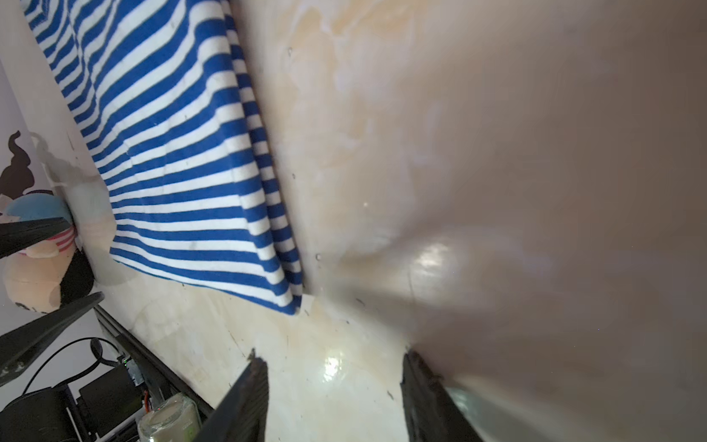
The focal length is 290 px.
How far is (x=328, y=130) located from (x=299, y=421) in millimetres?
150

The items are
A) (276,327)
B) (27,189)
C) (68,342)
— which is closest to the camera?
(276,327)

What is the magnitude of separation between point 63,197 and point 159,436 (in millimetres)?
397

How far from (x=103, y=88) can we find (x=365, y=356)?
18.1 cm

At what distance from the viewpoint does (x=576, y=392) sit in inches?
2.80

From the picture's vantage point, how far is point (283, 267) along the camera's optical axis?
0.383 ft

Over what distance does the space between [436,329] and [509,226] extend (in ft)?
0.122

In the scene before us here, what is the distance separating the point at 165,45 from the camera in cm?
10.2

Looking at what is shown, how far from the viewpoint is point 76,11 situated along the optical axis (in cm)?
13.4

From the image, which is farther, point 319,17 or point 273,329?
point 273,329

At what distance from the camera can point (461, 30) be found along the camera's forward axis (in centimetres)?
6.0

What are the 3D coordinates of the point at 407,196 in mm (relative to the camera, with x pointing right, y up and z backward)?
(14, 7, -80)

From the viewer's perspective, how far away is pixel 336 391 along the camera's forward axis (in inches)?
5.08

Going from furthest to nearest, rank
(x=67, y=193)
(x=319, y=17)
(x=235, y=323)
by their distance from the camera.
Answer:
(x=67, y=193) → (x=235, y=323) → (x=319, y=17)

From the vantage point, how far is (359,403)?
12.2cm

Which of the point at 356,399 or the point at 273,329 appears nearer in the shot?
the point at 356,399

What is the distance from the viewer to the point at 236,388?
0.256 ft

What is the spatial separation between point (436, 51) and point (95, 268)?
57.0cm

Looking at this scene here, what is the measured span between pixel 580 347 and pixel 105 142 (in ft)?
0.829

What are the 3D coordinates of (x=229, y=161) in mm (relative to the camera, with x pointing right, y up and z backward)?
(-47, 21, -104)

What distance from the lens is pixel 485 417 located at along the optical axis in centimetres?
8.8

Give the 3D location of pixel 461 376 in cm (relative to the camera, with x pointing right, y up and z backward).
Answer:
(3.1, -4.2, -8.8)

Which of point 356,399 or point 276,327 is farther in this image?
point 276,327
